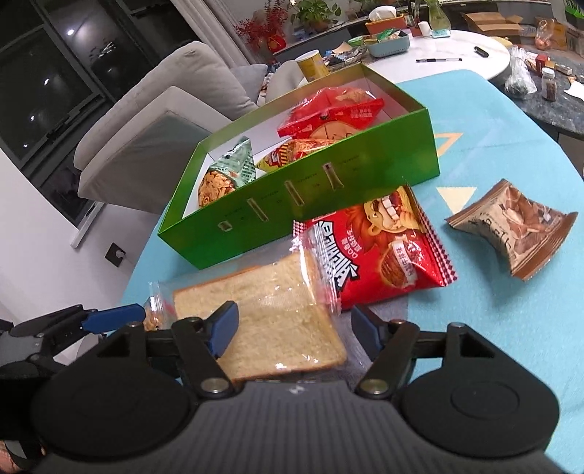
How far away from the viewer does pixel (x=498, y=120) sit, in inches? Maybe 8.5 in.
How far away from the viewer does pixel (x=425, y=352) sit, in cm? Roughly 8.2 cm.
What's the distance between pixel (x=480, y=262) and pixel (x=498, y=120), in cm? It comes to 19.1 cm.
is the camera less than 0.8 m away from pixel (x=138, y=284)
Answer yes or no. Yes
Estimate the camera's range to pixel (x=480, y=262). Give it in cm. Close to 15.5 cm.
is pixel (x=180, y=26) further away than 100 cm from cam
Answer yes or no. Yes
